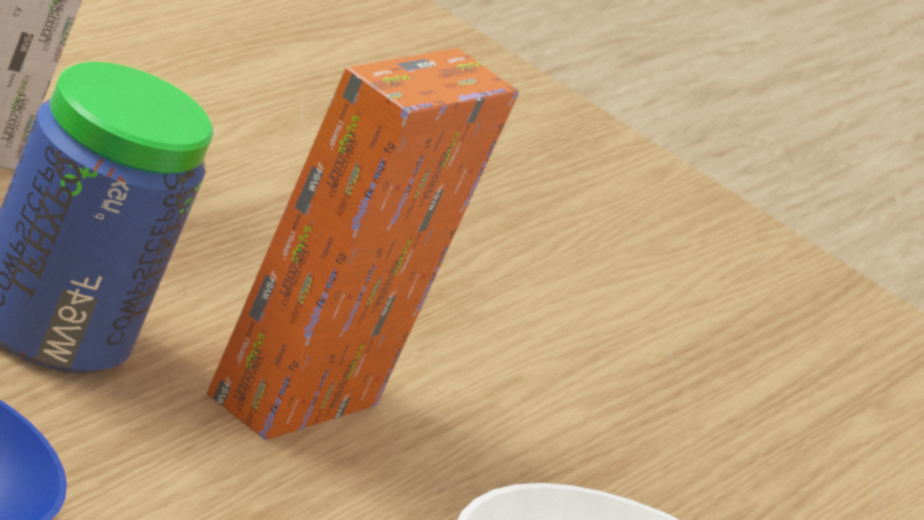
Please tell me the depth of the point at (138,81) as seen from the camera. Measure in metres. Format: JSON
=> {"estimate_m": 1.45}
What depth would a depth sensor at the camera report for the point at (79,284), in metres? Format: JSON
=> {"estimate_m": 1.43}
Work out how far the box @ (361,240) is from the camera's viewpoint. Measure in metres. Format: JSON
=> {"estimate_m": 1.43}
Range to the point at (449,114), in metres? Format: JSON
=> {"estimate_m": 1.43}
What's the range from the camera to the point at (364,305), in metres? Format: JSON
=> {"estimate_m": 1.47}
Tell me how far into the scene the jar @ (96,214) sits, measured from the camera. Measure in metres. Format: JSON
=> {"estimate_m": 1.41}
How far is the point at (389,356) from where the picture was taken, in metres? Format: JSON
=> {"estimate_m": 1.52}
